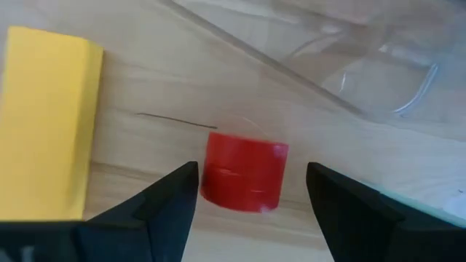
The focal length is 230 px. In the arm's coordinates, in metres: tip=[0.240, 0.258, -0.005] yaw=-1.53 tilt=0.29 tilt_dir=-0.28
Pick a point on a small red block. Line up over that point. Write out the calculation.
Small red block: pixel (244, 169)
Where the gripper would land: (254, 168)
Offset right in the picture ≈ -0.007 m
Offset up in the picture ≈ 0.003 m
Picture right, in the arm's axes = (cos(yaw), sin(yaw)) = (cos(-1.53), sin(-1.53)) = (0.041, -0.999)
Picture up, in the arm's axes = (-sin(yaw), cos(yaw)) = (0.999, 0.041)
Move = offset right * picture right + offset up * picture up = -0.007 * (0.041, -0.999) + 0.003 * (0.999, 0.041) = (0.003, 0.007) m
Goal = tip + move = (0.240, 0.258) + (0.003, 0.007) = (0.243, 0.265) m
Length of the move = sqrt(0.003^2 + 0.007^2) = 0.008 m
Lined up to begin with (within 0.02 m)? 0.008 < 0.02, so yes
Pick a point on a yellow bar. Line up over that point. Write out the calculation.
Yellow bar: pixel (47, 124)
Where the gripper would land: (254, 168)
Offset right in the picture ≈ -0.083 m
Offset up in the picture ≈ 0.022 m
Picture right, in the arm's axes = (cos(yaw), sin(yaw)) = (cos(-1.53), sin(-1.53)) = (0.041, -0.999)
Picture up, in the arm's axes = (-sin(yaw), cos(yaw)) = (0.999, 0.041)
Move = offset right * picture right + offset up * picture up = -0.083 * (0.041, -0.999) + 0.022 * (0.999, 0.041) = (0.019, 0.084) m
Goal = tip + move = (0.240, 0.258) + (0.019, 0.084) = (0.259, 0.342) m
Length of the move = sqrt(0.019^2 + 0.084^2) = 0.086 m
Lined up to begin with (within 0.02 m)? 0.086 >= 0.02, so no
